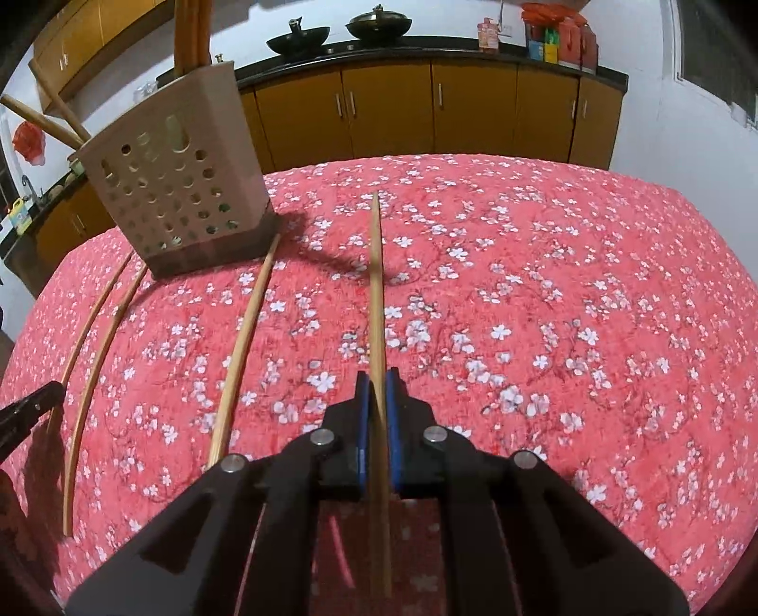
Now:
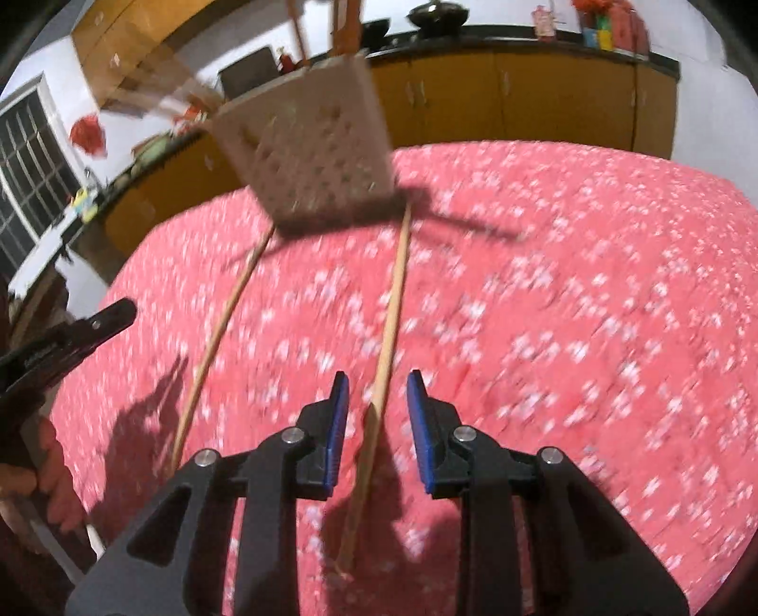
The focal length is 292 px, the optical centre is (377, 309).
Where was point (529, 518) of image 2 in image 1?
on the gripper
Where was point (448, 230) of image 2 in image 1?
[312, 273]
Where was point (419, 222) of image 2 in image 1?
[282, 264]
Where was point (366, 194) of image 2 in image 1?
[226, 230]
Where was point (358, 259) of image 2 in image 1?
[214, 308]
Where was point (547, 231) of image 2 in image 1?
[439, 265]
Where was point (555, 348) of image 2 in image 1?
hidden
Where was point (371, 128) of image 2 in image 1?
[223, 153]
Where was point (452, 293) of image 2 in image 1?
[300, 358]
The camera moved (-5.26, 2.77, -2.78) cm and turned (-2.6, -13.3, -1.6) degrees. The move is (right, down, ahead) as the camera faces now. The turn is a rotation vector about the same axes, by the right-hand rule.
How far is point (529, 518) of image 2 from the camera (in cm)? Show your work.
Match in image 1: it moves with the camera, so can't triangulate
Depth by eye ≈ 5.0 cm
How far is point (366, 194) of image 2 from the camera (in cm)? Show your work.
Match in image 1: (226, 230)
Lens distortion: too large to triangulate
Depth by eye ≈ 23.1 cm
